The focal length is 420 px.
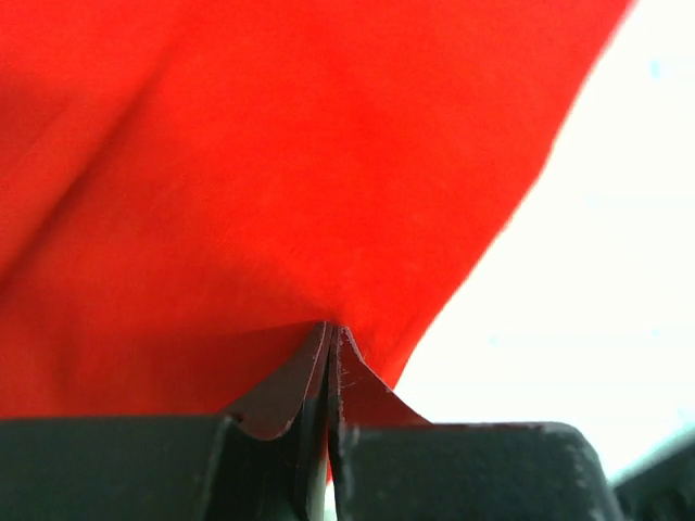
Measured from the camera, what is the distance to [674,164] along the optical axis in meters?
0.233

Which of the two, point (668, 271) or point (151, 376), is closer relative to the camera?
point (151, 376)

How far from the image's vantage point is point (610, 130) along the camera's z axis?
0.648 ft

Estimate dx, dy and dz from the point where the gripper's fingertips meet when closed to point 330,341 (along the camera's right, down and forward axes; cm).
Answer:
(0.1, -0.1, -2.2)

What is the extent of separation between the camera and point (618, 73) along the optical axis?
188 millimetres

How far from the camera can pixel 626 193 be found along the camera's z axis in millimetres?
218

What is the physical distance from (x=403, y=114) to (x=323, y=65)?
3.2 cm

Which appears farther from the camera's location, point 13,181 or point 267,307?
point 267,307

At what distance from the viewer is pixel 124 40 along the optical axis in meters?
0.107

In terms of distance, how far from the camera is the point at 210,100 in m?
0.121

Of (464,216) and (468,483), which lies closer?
(468,483)

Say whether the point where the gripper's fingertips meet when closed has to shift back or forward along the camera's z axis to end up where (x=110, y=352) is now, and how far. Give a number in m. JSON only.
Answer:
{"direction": "back", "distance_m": 0.024}

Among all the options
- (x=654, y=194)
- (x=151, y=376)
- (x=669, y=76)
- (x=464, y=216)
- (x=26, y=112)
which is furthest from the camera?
(x=654, y=194)

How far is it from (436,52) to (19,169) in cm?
12.8

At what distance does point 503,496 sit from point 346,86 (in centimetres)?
12.8

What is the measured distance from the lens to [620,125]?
7.87 inches

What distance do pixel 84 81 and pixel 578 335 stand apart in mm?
249

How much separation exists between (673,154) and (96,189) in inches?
10.81

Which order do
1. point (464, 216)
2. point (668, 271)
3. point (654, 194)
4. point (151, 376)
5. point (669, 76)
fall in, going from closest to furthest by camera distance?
point (151, 376) → point (464, 216) → point (669, 76) → point (654, 194) → point (668, 271)

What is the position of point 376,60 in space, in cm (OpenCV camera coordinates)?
(0.7, -6.6, 13.6)

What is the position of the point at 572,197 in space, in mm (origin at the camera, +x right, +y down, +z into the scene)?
(103, -32, 198)

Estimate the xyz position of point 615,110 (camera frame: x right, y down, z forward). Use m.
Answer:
(0.121, -0.072, 0.195)

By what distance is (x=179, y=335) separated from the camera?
0.130 meters

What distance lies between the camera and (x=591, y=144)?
19.4 centimetres

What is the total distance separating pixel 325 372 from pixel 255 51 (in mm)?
92

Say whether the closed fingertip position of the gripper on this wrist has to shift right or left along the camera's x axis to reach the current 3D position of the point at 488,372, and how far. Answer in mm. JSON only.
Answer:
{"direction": "right", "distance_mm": 73}

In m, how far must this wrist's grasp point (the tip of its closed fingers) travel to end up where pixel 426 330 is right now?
0.041
